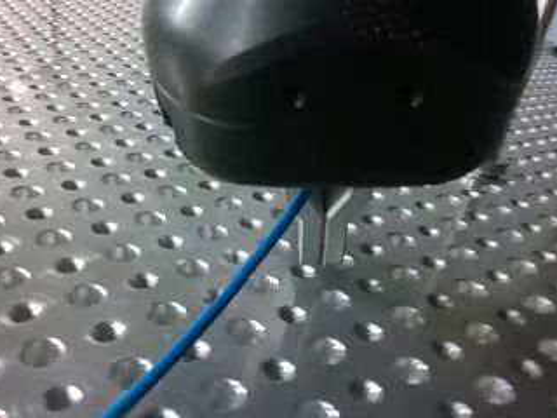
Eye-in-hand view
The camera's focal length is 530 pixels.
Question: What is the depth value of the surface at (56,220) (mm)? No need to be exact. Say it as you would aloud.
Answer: One hundred fifty-six millimetres

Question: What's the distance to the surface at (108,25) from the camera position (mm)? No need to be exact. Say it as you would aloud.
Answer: Three hundred eighty-two millimetres

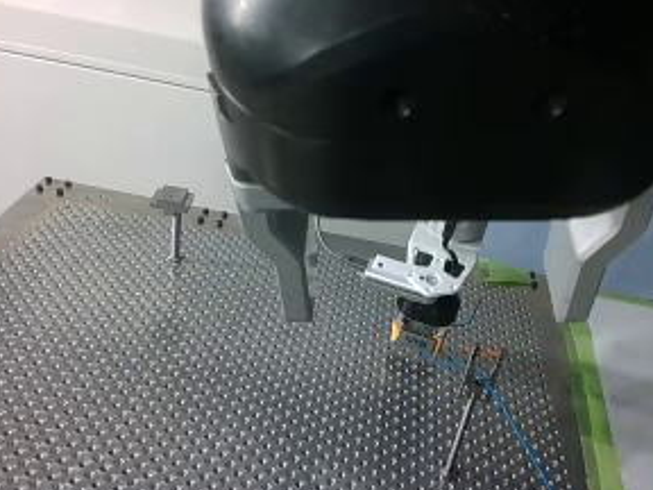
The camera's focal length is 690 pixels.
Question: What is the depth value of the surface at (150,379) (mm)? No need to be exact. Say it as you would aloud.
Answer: Seven hundred sixty-five millimetres

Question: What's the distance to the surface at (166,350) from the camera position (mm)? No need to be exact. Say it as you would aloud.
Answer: Eight hundred ten millimetres

